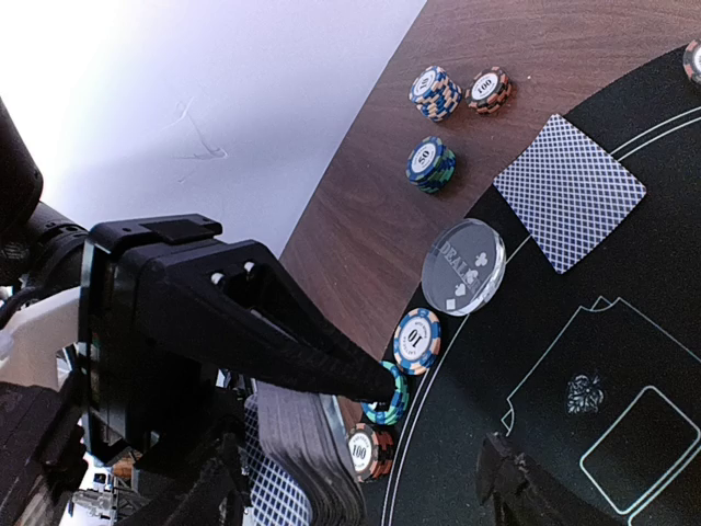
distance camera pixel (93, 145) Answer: 42.5 centimeters
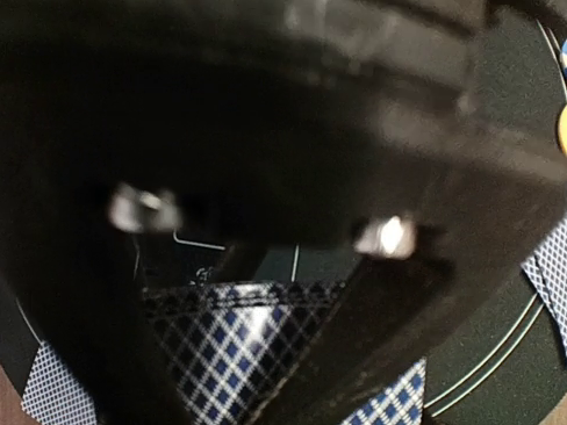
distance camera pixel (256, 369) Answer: 6.8 centimeters
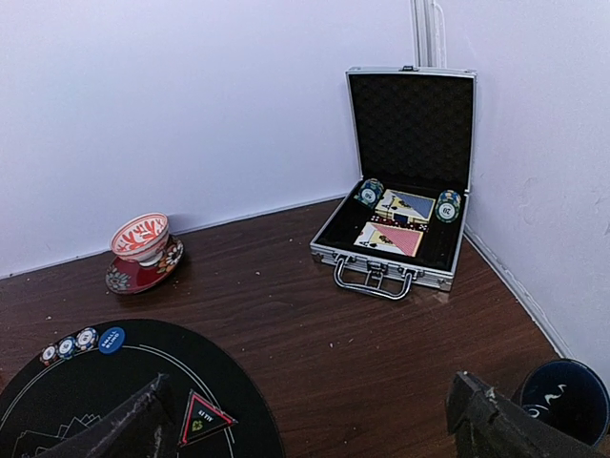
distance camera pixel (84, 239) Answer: 59.7 centimeters
